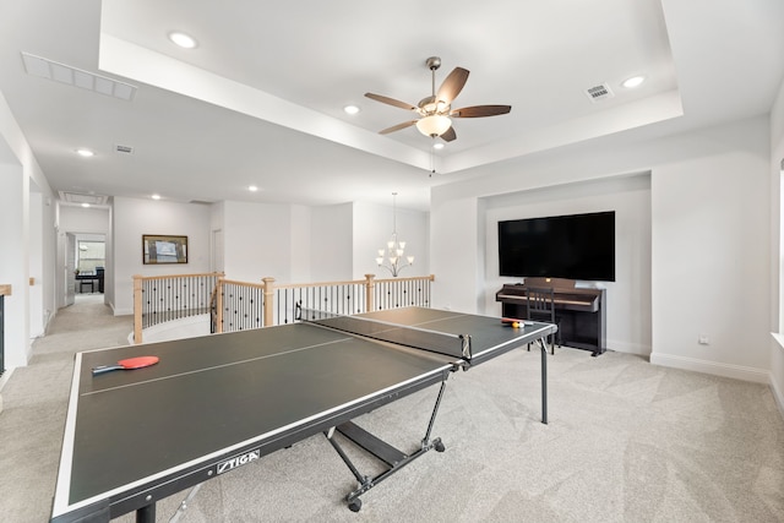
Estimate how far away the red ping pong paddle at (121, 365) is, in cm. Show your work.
Edge pixels: (92, 370), (159, 359)
Physical size ≈ 32.3 cm
Size in the image = √((159 - 92)² + (370 - 359)²) = 68 px
Focal length ≈ 350 px
Distance from the camera = focal length · physical size / size in the image = 350 · 32.3 / 68 = 166.2 cm
